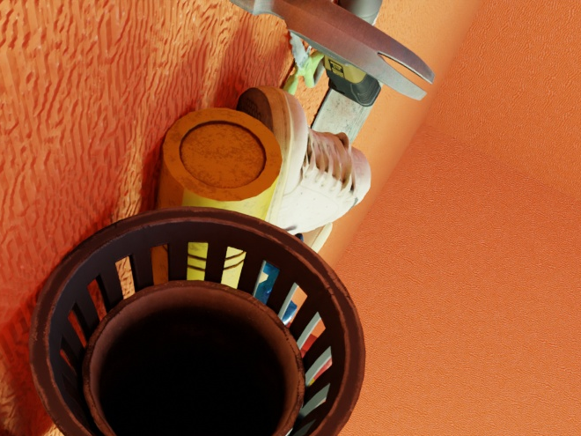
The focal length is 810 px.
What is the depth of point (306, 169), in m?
0.573
